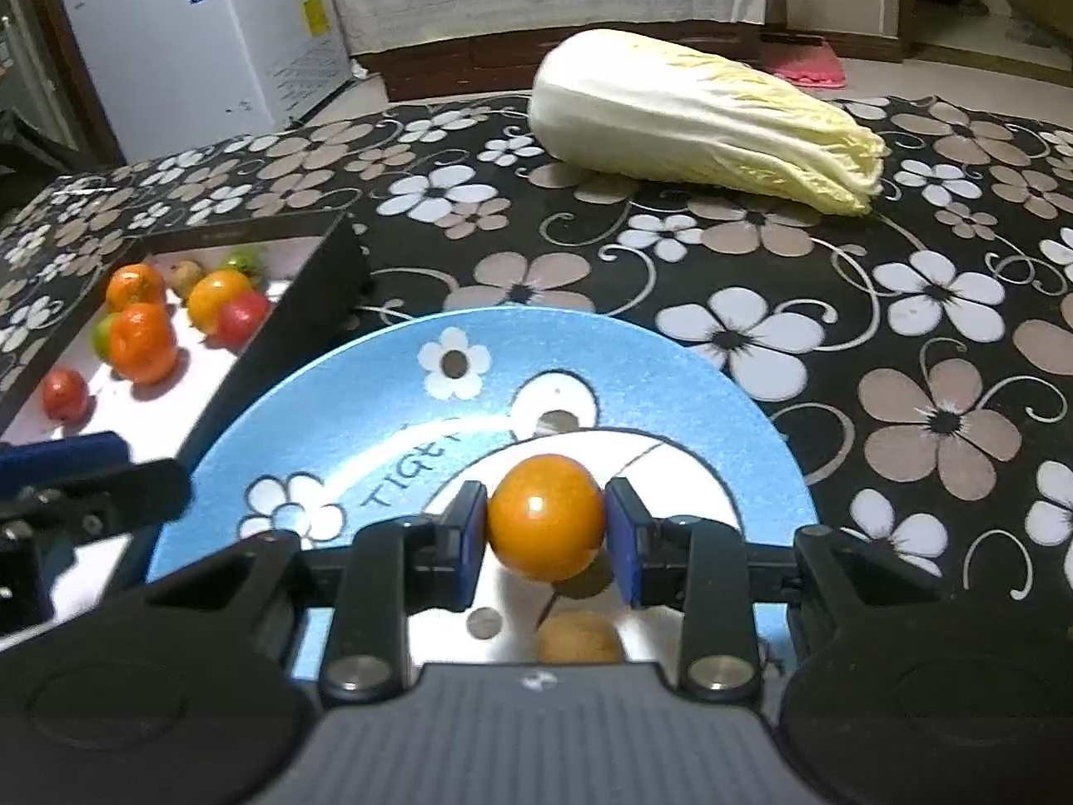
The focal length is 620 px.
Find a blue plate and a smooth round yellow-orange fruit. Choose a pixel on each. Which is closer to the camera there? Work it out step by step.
Blue plate: at (381, 427), depth ≈ 23.0 cm
Smooth round yellow-orange fruit: at (548, 509), depth ≈ 12.8 cm
Compare the depths: 12.8 < 23.0
Closer to the camera: smooth round yellow-orange fruit
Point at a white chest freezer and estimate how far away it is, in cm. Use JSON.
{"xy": [201, 17], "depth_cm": 147.7}
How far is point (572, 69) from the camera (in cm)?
32.0
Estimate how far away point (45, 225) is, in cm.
53.4
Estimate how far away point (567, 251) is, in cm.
31.6
